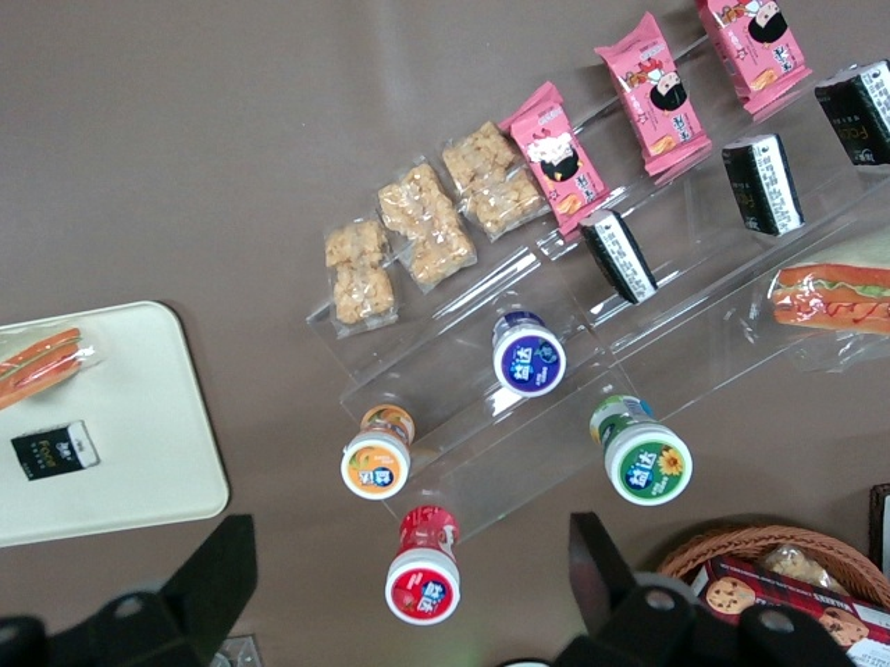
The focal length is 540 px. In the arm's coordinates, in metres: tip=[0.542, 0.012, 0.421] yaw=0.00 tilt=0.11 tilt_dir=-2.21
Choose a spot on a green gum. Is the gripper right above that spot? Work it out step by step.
Green gum: pixel (647, 460)
Where the gripper would land: (470, 297)
Gap right in the image ≈ 0.126 m
Gap up in the image ≈ -0.078 m
Image right, in the arm's axes = (cos(yaw), sin(yaw)) = (cos(0.00), sin(0.00)) = (1.000, 0.000)
Image up, in the arm's axes = (-sin(yaw), cos(yaw)) = (0.000, 1.000)
Move = gap right × image right + gap up × image up = 0.126 × (1.000, 0.000) + (-0.078) × (0.000, 1.000) = (0.126, -0.078) m
Goal = tip + move = (0.542, 0.012) + (0.126, -0.078) = (0.668, -0.066) m
Distance to move = √(0.126² + (-0.078)²) = 0.148 m
Lined up (within 0.02 m)? 0.148 ≥ 0.02, so no
